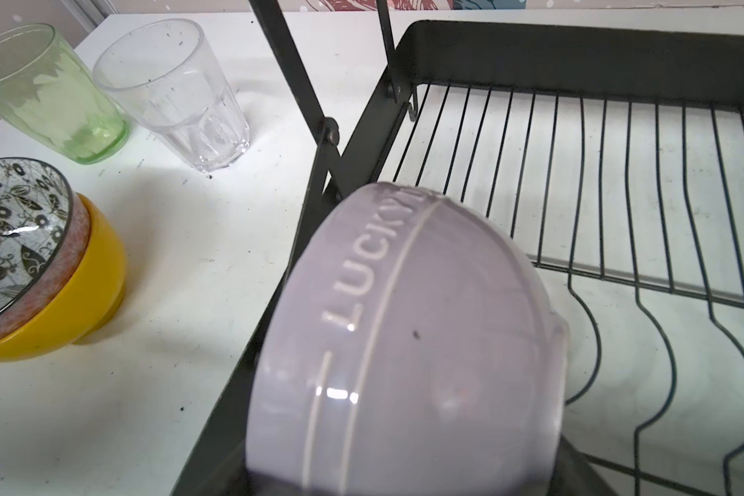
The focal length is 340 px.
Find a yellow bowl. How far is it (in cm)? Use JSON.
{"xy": [82, 308], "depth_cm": 21.6}
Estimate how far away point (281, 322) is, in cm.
7.6
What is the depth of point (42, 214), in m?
0.243
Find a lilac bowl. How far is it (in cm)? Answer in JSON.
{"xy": [405, 409], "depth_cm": 6.8}
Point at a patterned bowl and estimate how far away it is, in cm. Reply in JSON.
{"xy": [4, 213], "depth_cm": 23.6}
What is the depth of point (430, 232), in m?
0.085
